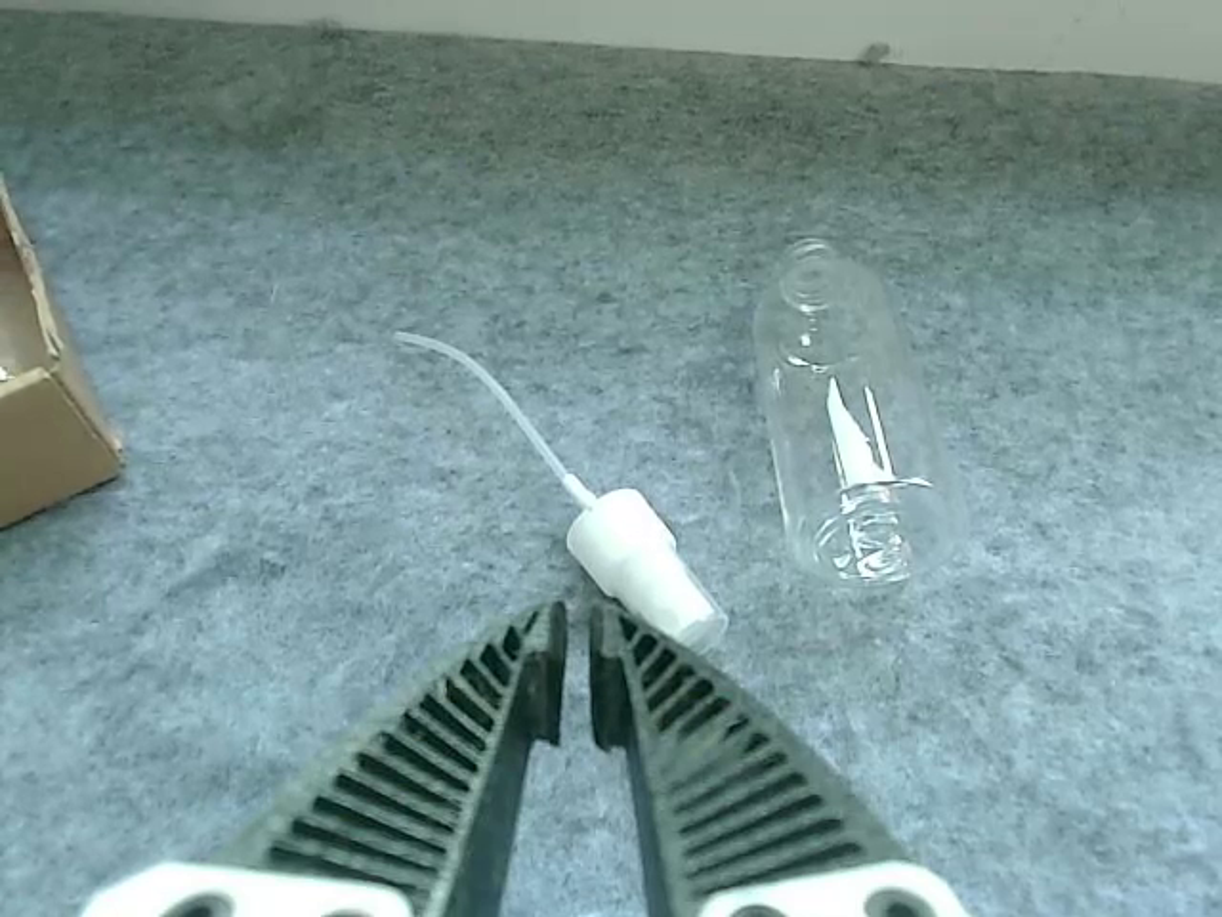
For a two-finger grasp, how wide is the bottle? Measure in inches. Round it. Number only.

2

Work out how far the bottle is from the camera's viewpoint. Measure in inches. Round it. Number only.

9

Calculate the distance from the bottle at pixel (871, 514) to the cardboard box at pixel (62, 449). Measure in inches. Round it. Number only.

9

